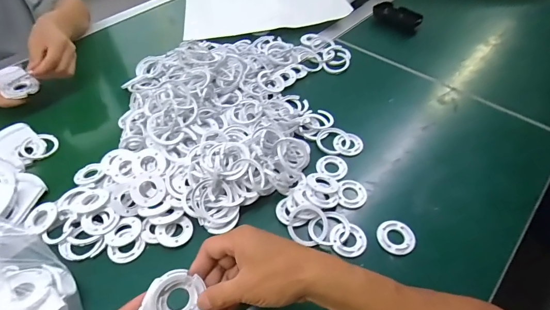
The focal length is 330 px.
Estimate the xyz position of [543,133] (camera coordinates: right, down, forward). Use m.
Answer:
(0.425, -0.035, 0.521)

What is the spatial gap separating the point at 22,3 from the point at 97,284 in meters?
0.675

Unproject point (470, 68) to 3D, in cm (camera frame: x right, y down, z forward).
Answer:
(76.8, -33.7, 129.1)

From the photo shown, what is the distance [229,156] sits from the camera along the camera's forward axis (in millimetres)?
452

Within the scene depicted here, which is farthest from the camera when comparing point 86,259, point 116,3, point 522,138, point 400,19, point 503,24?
point 503,24

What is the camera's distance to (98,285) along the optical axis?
374 mm

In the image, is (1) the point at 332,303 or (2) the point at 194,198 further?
(2) the point at 194,198

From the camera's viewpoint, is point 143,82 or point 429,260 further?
point 143,82

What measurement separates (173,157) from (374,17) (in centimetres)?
57.2

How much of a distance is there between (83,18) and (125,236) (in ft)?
2.010

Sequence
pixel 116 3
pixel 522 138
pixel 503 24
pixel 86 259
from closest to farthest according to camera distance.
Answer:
pixel 86 259 → pixel 522 138 → pixel 116 3 → pixel 503 24

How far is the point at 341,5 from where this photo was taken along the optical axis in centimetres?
75.7

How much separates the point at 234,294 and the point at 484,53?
1.288 m

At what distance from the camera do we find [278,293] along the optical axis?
0.293 m

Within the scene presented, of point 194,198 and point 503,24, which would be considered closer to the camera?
point 194,198

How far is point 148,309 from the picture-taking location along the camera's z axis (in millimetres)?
298

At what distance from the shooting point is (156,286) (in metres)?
0.302

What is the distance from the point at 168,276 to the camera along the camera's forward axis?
308 mm

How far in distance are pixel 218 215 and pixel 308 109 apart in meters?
0.239

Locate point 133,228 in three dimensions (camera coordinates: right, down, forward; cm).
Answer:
(-17.9, 9.3, 41.8)

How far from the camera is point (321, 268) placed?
0.293m

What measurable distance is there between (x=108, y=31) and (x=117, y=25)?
0.089 feet

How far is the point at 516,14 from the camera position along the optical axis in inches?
39.04
